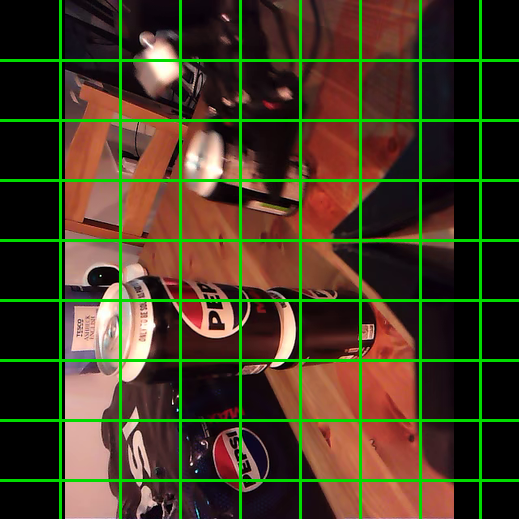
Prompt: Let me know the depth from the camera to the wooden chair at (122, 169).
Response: Roughly 138.2 cm.

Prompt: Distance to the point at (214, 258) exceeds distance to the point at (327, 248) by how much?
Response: Roughly 18.3 cm.

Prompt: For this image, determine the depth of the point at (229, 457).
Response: Roughly 35.3 cm.

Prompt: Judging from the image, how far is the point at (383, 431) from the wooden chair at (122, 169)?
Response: Roughly 132.3 cm.

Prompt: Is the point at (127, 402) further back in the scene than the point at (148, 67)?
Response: Yes.

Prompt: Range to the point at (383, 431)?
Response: Roughly 32.1 cm.

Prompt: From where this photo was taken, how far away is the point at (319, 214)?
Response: Roughly 40.6 cm.

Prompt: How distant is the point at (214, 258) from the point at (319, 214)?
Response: Roughly 22.4 cm.

